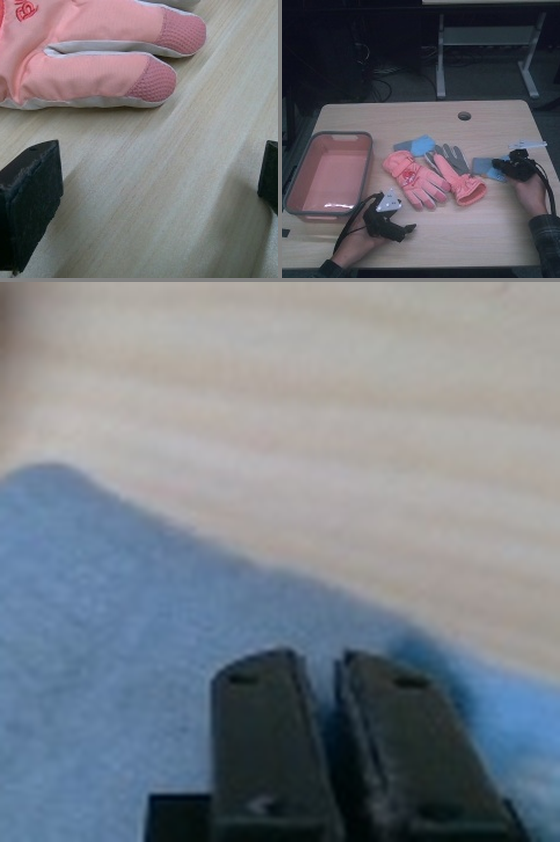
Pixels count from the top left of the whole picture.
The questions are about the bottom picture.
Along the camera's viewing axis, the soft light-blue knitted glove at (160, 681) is 143 mm out.
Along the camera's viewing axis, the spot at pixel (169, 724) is 133 mm out.
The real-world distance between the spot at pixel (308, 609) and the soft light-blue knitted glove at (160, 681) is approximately 24 mm.
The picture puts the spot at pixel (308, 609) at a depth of 149 mm.
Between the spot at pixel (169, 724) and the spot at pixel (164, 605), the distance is 24 mm.
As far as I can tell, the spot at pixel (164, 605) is 152 mm from the camera.
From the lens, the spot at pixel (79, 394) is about 179 mm away.
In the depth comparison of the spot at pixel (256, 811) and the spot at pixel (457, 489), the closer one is the spot at pixel (256, 811).
